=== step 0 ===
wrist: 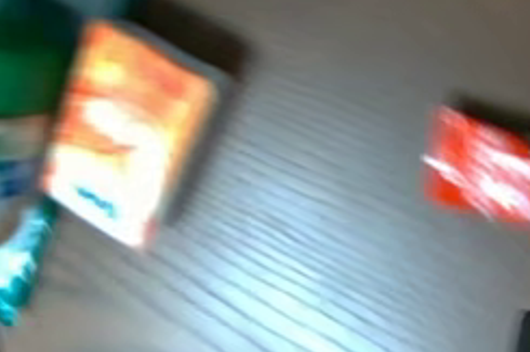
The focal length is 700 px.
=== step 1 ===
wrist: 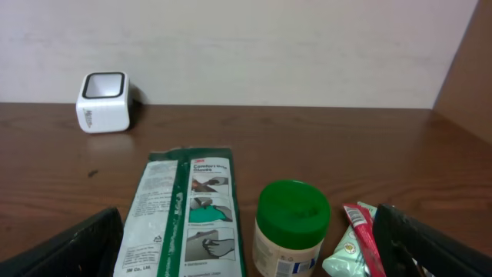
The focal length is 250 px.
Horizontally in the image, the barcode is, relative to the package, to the right.
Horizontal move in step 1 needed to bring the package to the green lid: right.
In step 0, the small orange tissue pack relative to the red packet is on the left.
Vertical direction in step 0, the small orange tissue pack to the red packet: down.
